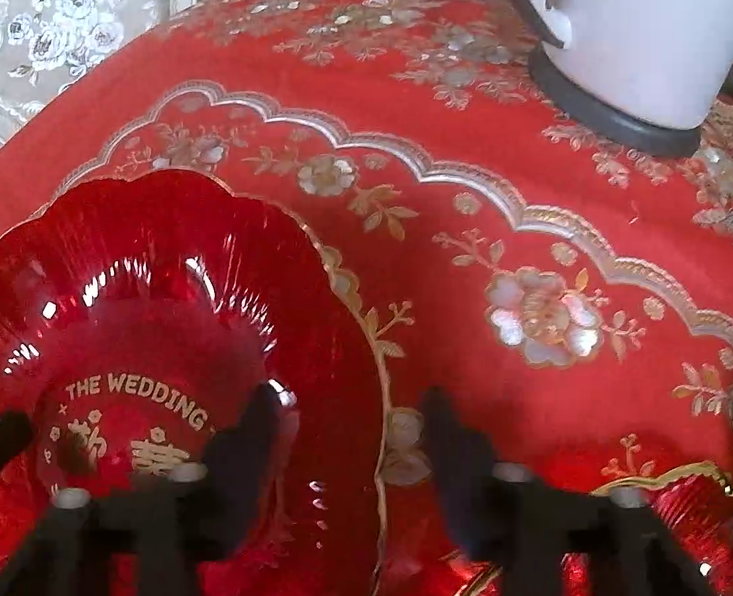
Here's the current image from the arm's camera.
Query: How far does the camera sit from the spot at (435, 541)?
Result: 0.117 m.
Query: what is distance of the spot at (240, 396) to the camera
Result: 0.138 m.
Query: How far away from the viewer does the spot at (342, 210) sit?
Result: 0.182 m.
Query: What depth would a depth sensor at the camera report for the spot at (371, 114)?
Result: 0.216 m.
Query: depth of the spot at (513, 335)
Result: 0.150 m.
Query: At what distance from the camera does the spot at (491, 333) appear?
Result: 0.151 m.
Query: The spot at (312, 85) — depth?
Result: 0.234 m.
